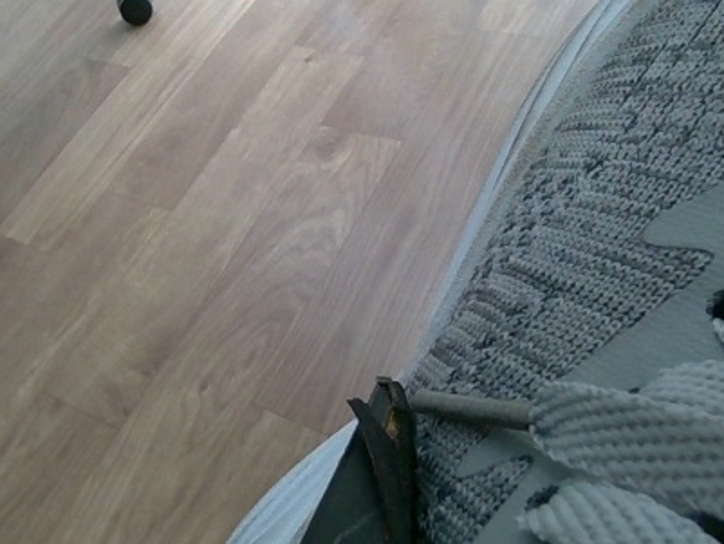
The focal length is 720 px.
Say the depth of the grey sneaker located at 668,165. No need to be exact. Maybe 9 cm.
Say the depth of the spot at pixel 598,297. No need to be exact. Maybe 8 cm.
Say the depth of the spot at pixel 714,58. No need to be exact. Maybe 10 cm.
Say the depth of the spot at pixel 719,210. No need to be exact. Maybe 8 cm.
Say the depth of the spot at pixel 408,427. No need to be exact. Maybe 9 cm.
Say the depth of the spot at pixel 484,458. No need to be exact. Maybe 8 cm.
